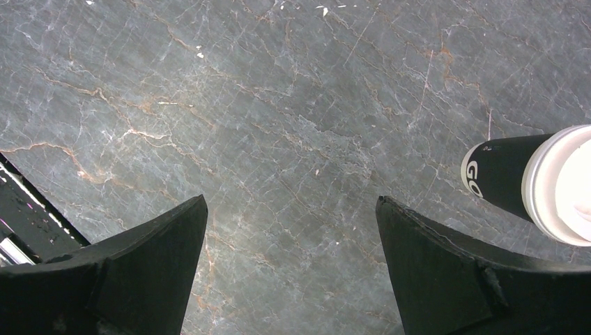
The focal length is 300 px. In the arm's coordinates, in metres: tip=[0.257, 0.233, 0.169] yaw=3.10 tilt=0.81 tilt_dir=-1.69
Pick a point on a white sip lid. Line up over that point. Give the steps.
White sip lid: at (557, 176)
Where the gripper would land: (279, 172)
Error right in the picture ≈ 0.186 m
Error up in the picture ≈ 0.007 m
Picture right, in the arm's axes = (cos(yaw), sin(yaw)) = (cos(3.10), sin(3.10)) = (-0.999, 0.042)
Picture up, in the arm's axes = (-sin(yaw), cos(yaw)) = (-0.042, -0.999)
Move = error right * picture right + error up * picture up = 0.186 * (-0.999, 0.042) + 0.007 * (-0.042, -0.999) = (-0.186, 0.001) m
New position = tip + move = (0.257, 0.233) + (-0.186, 0.001) = (0.071, 0.234) m
Length of the move = sqrt((-0.186)^2 + 0.001^2) = 0.186 m
Lined up to begin with (within 0.02 m)? 0.186 >= 0.02, so no
